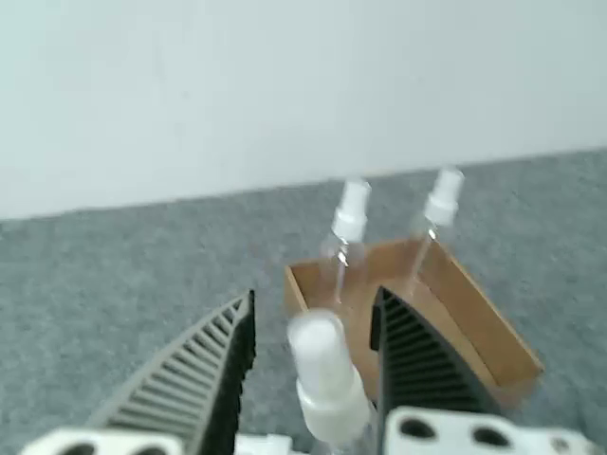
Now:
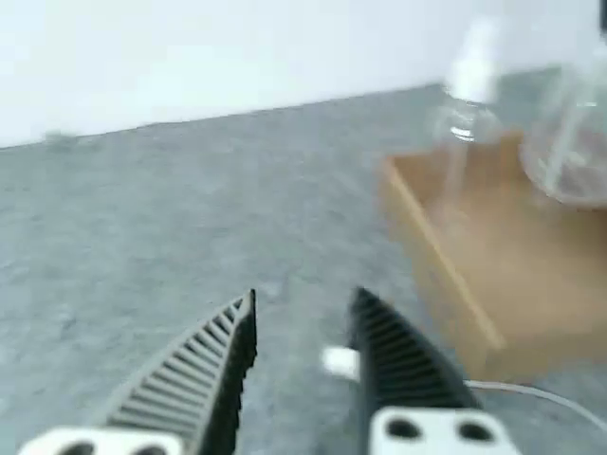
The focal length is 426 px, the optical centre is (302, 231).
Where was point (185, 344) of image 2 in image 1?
on the gripper
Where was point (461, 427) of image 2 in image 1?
on the gripper
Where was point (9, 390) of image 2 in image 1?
out of view
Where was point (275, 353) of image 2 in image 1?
hidden
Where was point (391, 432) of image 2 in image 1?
on the gripper
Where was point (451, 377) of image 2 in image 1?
on the gripper
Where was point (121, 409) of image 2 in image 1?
on the gripper
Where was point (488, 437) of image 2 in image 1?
on the gripper
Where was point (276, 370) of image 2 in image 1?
hidden
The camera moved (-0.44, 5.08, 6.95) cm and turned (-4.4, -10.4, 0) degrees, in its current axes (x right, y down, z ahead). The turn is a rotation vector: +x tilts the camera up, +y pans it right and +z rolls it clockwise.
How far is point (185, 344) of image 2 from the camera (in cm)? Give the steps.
Same point in image 1: it moves with the camera, so can't triangulate
Depth by eye ≈ 10.0 cm
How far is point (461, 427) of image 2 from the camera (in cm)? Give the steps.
Same point in image 1: it moves with the camera, so can't triangulate
Depth by eye ≈ 7.4 cm
